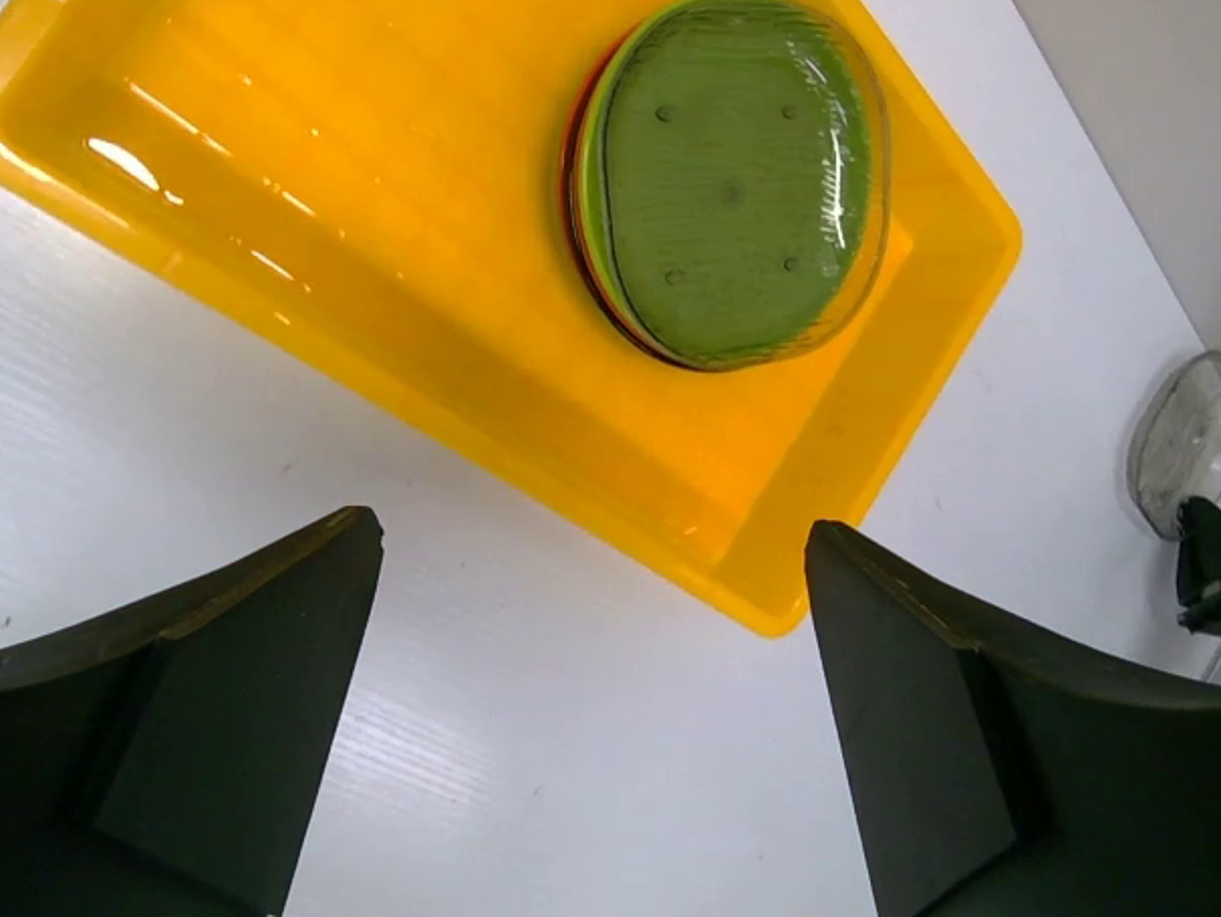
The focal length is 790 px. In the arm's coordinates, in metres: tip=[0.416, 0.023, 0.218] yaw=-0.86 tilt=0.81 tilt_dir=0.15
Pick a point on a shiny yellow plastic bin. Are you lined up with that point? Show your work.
Shiny yellow plastic bin: pixel (313, 136)
Spot straight below the gripper: (398, 405)
Offset right in the image ≈ -0.014 m
Offset up in the image ≈ 0.095 m
Image right, in the arm's axes = (cos(yaw), sin(yaw)) = (cos(-0.86), sin(-0.86)) = (0.652, -0.758)
Image up, in the arm's axes = (-sin(yaw), cos(yaw)) = (0.758, 0.652)
Move = offset right × image right + offset up × image up = -0.014 × (0.652, -0.758) + 0.095 × (0.758, 0.652) = (0.063, 0.073) m
Target = tip + move = (0.416, 0.023) + (0.063, 0.073) = (0.479, 0.096) m
Distance to move = √(0.063² + 0.073²) = 0.096 m
Lined up (within 0.02 m)? 0.096 ≥ 0.02, so no
